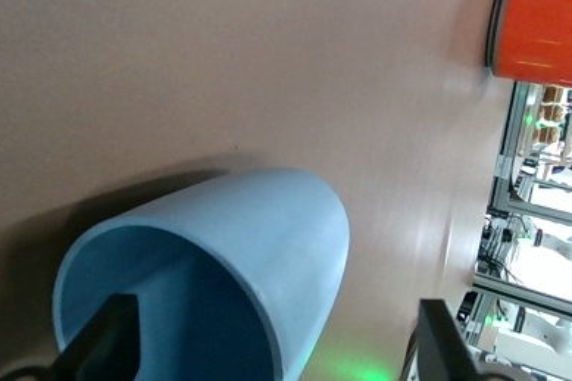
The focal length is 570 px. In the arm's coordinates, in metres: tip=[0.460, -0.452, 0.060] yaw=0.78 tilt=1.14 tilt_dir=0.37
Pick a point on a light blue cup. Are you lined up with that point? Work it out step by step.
Light blue cup: at (233, 262)
Spot straight below the gripper: (279, 338)
Offset right in the image ≈ -0.006 m
Offset up in the image ≈ 0.028 m
Image right, in the arm's axes = (cos(yaw), sin(yaw)) = (cos(0.78), sin(0.78)) = (0.711, 0.703)
Image up, in the arm's axes = (-sin(yaw), cos(yaw)) = (-0.703, 0.711)
Move = offset right × image right + offset up × image up = -0.006 × (0.711, 0.703) + 0.028 × (-0.703, 0.711) = (-0.024, 0.016) m
New position = tip + move = (0.460, -0.452) + (-0.024, 0.016) = (0.436, -0.436) m
Distance to move = √((-0.024)² + 0.016²) = 0.029 m
Lined up (within 0.02 m)? 0.029 ≥ 0.02, so no
